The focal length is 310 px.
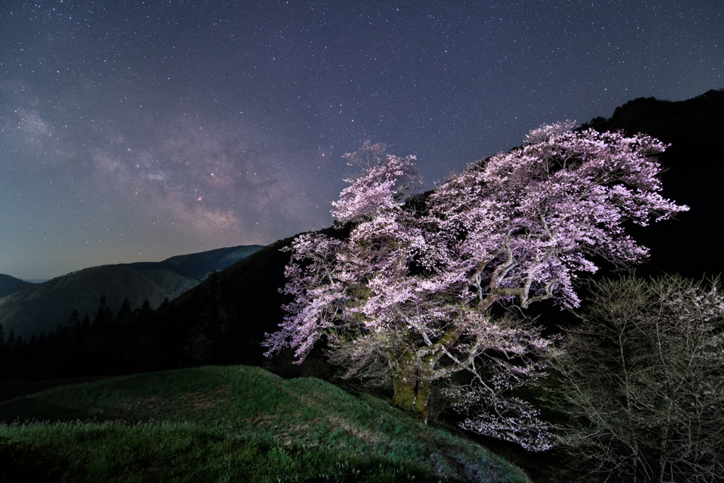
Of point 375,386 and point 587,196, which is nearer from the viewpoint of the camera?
point 587,196

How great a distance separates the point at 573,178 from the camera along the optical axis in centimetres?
1293

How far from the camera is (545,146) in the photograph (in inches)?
544

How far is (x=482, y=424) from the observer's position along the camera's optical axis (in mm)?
14664

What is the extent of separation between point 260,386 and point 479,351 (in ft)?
35.5

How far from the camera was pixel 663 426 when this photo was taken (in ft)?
34.5

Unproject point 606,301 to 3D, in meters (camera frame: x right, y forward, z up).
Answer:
(11.88, 15.26, -2.91)

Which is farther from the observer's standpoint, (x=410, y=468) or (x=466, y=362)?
(x=466, y=362)

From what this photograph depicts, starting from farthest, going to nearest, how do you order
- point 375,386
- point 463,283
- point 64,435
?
point 375,386, point 463,283, point 64,435

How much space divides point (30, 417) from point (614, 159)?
2388cm

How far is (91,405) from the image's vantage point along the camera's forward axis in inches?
484

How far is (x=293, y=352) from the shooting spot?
127ft

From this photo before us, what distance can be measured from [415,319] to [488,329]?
3.11m

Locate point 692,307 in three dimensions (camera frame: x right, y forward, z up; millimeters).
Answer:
(11924, 11352, -2398)

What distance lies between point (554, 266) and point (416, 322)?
7.10 meters

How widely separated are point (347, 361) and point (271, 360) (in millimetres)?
21115

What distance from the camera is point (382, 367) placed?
19.6 metres

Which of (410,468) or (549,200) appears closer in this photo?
(410,468)

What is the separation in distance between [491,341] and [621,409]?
15.9ft

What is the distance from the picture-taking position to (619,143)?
1292cm

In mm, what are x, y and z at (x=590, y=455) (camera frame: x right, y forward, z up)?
(9058, 12500, -8482)

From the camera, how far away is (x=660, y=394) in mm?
10570

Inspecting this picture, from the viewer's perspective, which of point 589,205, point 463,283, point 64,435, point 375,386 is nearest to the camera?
point 64,435
